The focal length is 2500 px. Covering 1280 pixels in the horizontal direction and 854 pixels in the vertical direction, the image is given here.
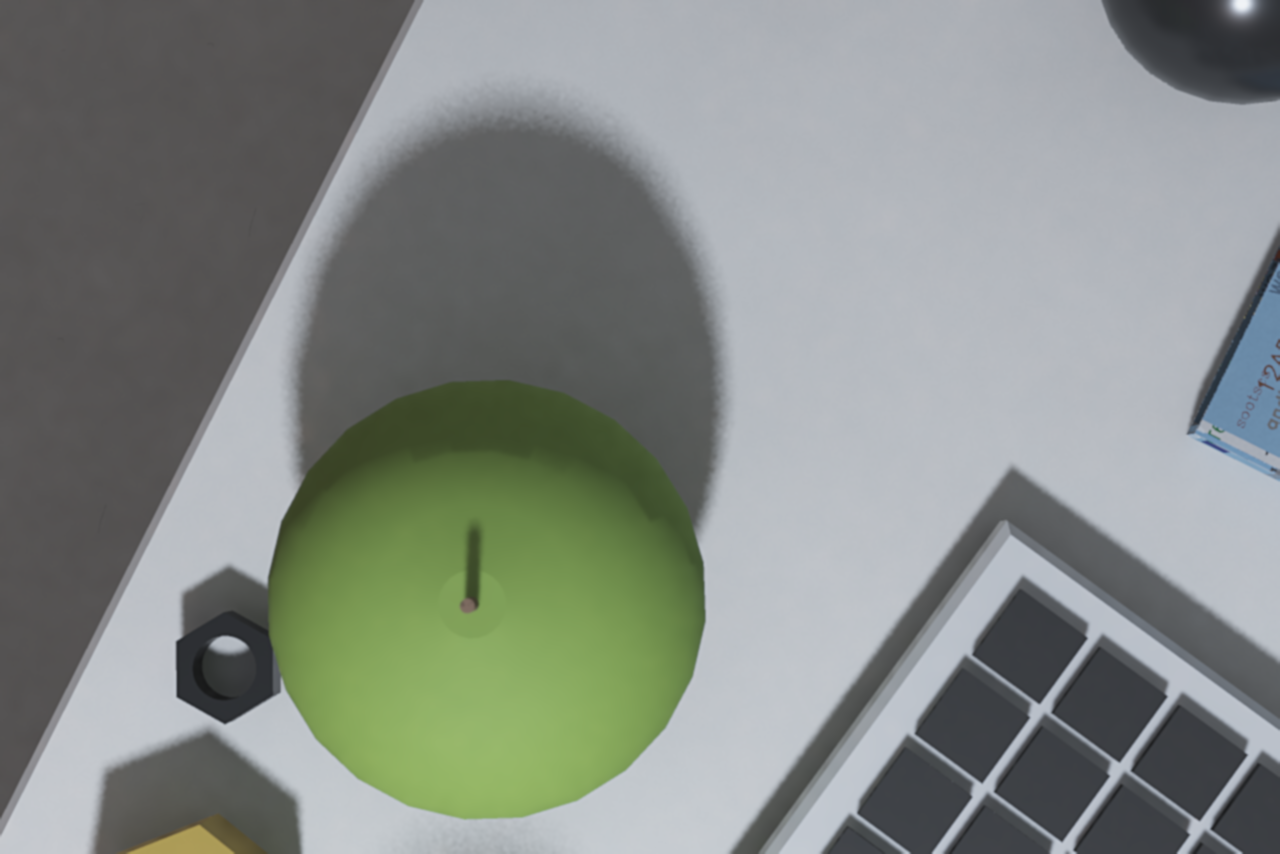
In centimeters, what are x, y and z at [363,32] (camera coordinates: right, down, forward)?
(-14.1, -20.2, 127.9)

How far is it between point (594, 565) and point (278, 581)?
0.06m

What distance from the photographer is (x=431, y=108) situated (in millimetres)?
507

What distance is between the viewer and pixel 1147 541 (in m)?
0.50

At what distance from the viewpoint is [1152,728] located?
0.49 metres

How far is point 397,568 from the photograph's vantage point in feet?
1.41

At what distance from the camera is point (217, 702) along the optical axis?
0.49 metres

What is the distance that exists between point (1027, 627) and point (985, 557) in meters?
0.02

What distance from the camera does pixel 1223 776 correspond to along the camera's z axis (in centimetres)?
48.3

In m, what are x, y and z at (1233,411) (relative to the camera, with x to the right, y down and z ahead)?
(0.117, -0.003, 0.493)

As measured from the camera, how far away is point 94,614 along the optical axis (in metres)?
1.27

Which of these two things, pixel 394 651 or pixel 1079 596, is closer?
pixel 394 651

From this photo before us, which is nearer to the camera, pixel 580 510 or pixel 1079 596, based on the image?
pixel 580 510

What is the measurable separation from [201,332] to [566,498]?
86.7cm

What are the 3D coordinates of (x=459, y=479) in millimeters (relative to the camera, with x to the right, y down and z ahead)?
(-31, 9, 434)

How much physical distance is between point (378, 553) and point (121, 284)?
87.7 cm

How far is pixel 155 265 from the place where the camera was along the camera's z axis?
1276 mm

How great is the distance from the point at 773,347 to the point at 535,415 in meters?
0.07

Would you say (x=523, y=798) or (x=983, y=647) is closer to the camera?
(x=523, y=798)

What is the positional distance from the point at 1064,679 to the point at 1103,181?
10.1 cm

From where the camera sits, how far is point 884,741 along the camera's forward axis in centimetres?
48.7
